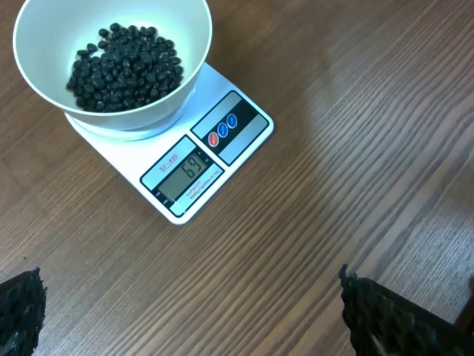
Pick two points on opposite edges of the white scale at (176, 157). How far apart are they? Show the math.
Physical size ~ 15.0 cm
Opposite edges: (121, 174), (218, 74)
Size in the image = sqrt((218 - 121)**2 + (174 - 74)**2) = 139 px
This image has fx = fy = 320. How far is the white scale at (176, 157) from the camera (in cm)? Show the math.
Depth = focal length * physical size / size in the image = 320 * 15.0 / 139 = 34.5 cm
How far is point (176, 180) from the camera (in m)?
0.320
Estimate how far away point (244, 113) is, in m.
0.343
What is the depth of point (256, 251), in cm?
32.1
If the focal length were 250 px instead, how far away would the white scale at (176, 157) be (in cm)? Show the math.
Depth = focal length * physical size / size in the image = 250 * 15.0 / 139 = 27.0 cm
